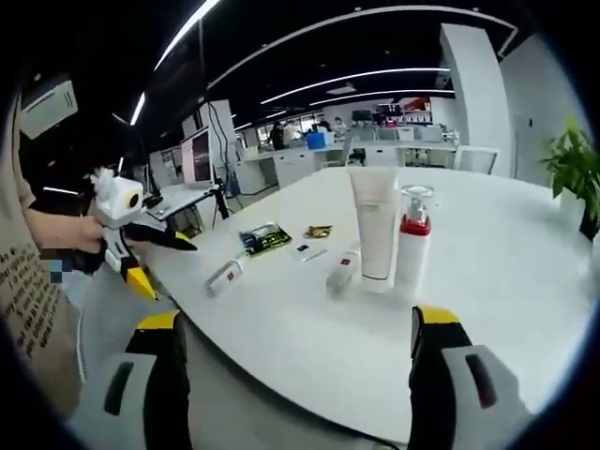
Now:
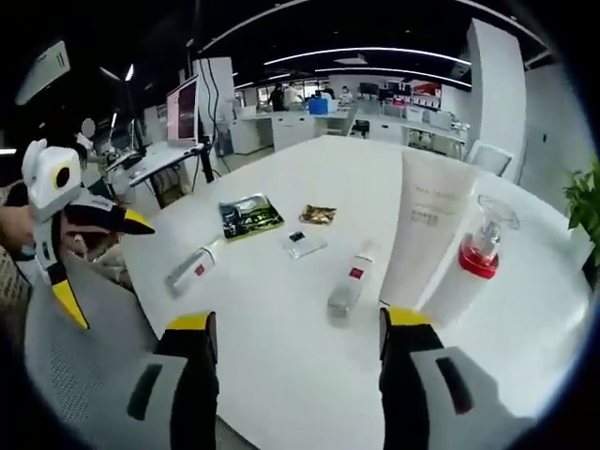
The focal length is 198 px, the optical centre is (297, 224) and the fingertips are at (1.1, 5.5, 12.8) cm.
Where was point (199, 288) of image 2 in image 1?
[230, 290]
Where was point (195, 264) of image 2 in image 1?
[226, 272]
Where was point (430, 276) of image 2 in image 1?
[389, 247]
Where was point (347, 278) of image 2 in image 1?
[338, 266]
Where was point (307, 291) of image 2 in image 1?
[313, 283]
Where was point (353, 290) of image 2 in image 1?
[344, 273]
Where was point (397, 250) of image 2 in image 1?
[362, 237]
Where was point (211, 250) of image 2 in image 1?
[238, 262]
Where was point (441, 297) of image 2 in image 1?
[401, 261]
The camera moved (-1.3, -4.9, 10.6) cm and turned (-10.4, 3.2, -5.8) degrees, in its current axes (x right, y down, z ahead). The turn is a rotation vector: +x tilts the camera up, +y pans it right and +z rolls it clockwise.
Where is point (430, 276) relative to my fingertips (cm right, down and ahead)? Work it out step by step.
In image 1: (389, 247)
Lens distortion: too large to triangulate
Estimated depth ≈ 14.2 cm
Right of the camera ≈ 11.8 cm
Down from the camera ≈ 4.5 cm
Offset = (right, down, depth) − fingertips = (11.8, 4.5, 14.2) − (1.1, 5.5, 12.8) = (10.7, -1.0, 1.4) cm
Is that point where the fingertips would close? no
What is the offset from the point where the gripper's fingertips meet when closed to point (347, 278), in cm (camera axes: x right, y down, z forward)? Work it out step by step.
In image 1: (338, 266)
Lens distortion: small
Without the rotation = (338, 266) rotated by (10.4, -3.2, 5.8) degrees = (323, 233)
Shift in y = 233 − 278 = -45 px
Pixels from centre = 233 − 224 = 9 px
Depth = (focal length × move down − pixels from centre × move ahead) / shift = (198 × (-4.9) − 9 × 10.6) / (-45) = (-970.2 − 95.4) / (-45) = -1065.6 / (-45) = 23.7 cm
Right of the camera ≈ 6.3 cm
Down from the camera ≈ 6.8 cm
Offset = (right, down, depth) − fingertips = (6.3, 6.8, 23.7) − (1.1, 5.5, 12.8) = (5.2, 1.3, 10.9) cm
Is that point where the fingertips would close? no
